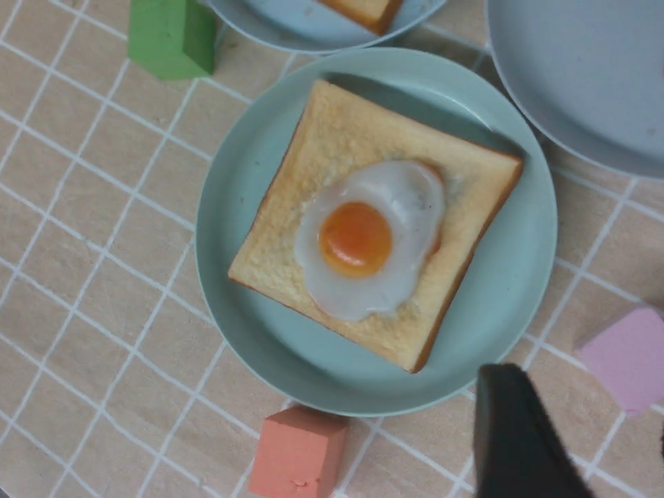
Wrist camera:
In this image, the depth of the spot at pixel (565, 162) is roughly 31 cm.
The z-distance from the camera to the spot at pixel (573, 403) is 30 cm.
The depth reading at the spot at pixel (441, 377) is 31 cm.
